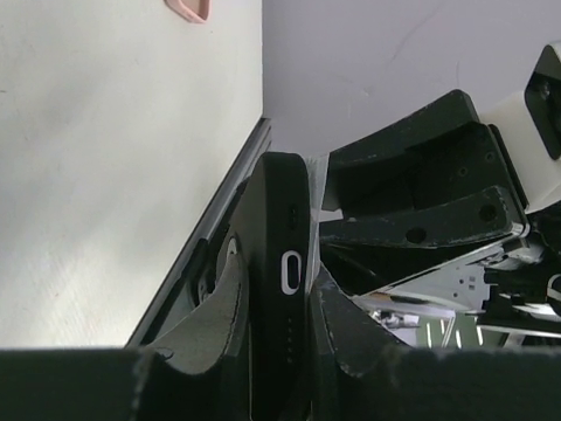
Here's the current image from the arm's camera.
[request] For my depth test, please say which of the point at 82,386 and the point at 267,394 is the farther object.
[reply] The point at 267,394, by depth.
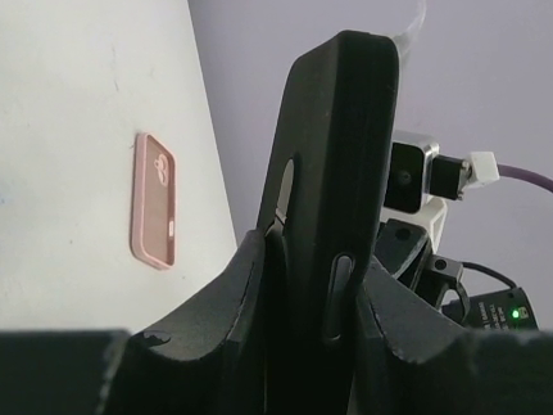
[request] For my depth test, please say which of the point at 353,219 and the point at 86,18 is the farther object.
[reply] The point at 86,18, by depth.
